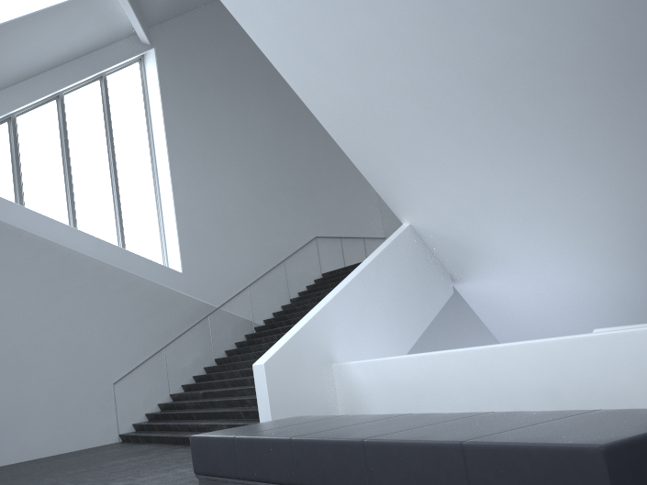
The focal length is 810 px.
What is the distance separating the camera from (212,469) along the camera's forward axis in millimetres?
8852

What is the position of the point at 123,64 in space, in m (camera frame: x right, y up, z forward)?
(-5.08, 4.52, 20.41)

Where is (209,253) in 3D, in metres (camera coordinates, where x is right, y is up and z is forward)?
(-2.91, -0.28, 20.67)

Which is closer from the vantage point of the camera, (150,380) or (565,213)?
(565,213)

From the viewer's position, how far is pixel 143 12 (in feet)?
64.8

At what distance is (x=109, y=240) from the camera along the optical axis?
19.2 meters

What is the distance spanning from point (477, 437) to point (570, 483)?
3.06ft

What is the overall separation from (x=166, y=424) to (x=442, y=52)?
929 cm

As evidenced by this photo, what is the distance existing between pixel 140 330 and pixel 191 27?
8500mm

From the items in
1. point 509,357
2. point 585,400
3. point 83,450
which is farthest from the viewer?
point 83,450

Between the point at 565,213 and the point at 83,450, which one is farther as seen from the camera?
the point at 83,450

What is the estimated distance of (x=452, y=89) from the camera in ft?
39.4

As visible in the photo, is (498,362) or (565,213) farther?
(565,213)

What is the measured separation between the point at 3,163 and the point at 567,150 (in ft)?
39.1

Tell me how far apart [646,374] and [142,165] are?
14497 millimetres

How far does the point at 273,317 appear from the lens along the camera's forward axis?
2115cm

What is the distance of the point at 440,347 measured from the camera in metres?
24.5

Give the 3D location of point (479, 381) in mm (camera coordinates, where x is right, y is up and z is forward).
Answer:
(2035, -1824, 10784)

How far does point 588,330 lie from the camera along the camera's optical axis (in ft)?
55.6

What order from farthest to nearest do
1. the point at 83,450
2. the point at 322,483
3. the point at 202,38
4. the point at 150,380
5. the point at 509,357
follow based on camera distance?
the point at 202,38 → the point at 150,380 → the point at 83,450 → the point at 509,357 → the point at 322,483

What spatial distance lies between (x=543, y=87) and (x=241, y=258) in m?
12.0

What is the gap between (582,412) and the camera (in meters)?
6.36

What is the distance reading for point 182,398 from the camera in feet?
60.2
